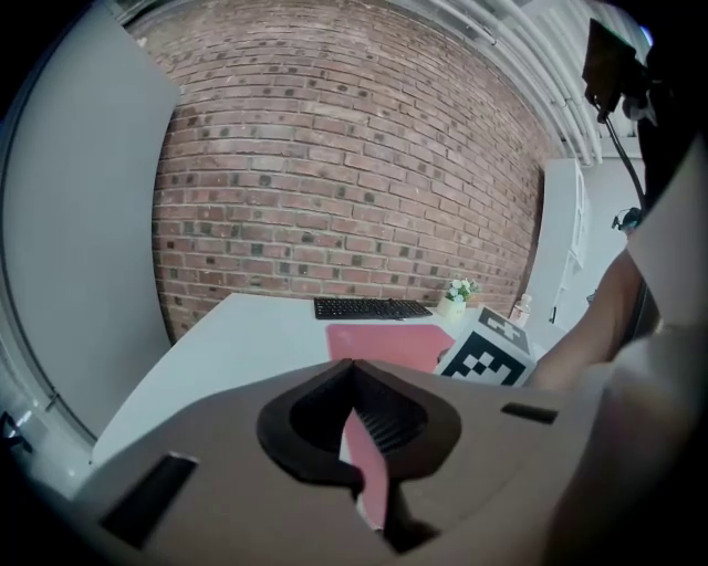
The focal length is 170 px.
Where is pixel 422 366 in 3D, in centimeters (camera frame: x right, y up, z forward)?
(16.2, -20.0, 34.6)

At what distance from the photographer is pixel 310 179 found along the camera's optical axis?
1.629ft

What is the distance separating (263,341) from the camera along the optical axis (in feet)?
1.14

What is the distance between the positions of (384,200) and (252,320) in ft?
1.92

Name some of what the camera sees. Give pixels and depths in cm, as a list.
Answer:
- black keyboard (371, 308): 56.8 cm
- small potted plant (456, 297): 57.6 cm

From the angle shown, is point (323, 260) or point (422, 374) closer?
point (422, 374)

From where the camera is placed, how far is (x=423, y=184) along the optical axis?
58.5 cm

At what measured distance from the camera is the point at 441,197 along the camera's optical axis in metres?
0.62

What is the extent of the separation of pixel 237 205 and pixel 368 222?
46.1 cm

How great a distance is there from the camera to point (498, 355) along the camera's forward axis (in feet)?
0.31

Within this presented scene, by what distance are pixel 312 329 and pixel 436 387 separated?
0.40 m

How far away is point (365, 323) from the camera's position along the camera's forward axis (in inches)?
20.09

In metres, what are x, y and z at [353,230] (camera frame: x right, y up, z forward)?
(0.004, 0.180, 0.582)

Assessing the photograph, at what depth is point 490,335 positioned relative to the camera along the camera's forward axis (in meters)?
0.10

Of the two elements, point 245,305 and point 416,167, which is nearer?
point 245,305

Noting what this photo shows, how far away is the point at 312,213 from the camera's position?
1.748 feet

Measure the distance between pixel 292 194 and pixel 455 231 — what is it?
702 millimetres

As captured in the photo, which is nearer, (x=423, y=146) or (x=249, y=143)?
(x=249, y=143)
